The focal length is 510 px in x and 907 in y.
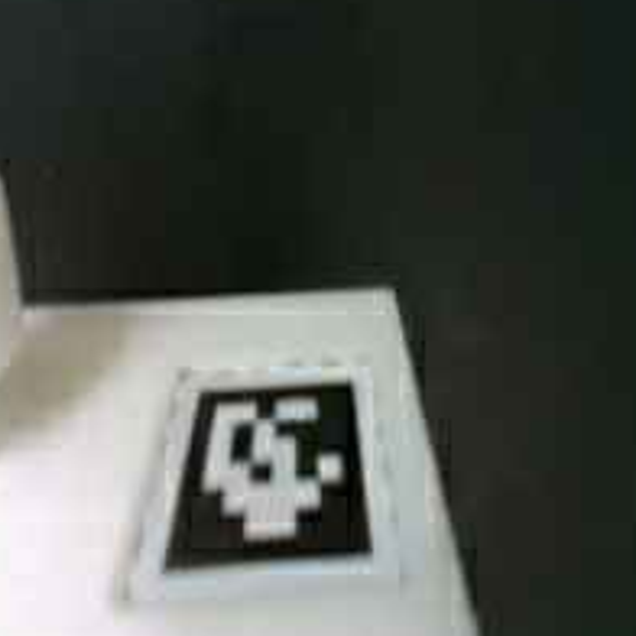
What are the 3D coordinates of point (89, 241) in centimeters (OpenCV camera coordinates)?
(-5.7, -1.1, 12.9)

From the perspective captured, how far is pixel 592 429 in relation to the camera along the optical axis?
0.149 m

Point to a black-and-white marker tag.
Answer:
(267, 472)

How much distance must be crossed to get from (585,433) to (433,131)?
0.071 m

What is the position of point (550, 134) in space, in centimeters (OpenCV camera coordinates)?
(5.8, -2.6, 12.7)

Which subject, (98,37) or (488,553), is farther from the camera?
(488,553)

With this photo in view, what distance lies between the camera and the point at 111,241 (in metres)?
0.129

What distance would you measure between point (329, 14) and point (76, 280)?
7.3cm

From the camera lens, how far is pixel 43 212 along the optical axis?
0.126 m

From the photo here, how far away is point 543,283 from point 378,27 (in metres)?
0.060

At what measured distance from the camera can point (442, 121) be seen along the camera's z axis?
4.91 inches

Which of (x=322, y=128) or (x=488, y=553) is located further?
(x=488, y=553)

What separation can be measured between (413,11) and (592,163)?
5.2 cm

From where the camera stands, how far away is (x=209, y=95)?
0.121 metres

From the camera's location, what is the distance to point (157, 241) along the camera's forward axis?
0.424 feet

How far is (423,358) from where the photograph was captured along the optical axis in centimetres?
14.1

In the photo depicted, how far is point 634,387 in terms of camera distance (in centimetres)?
14.6
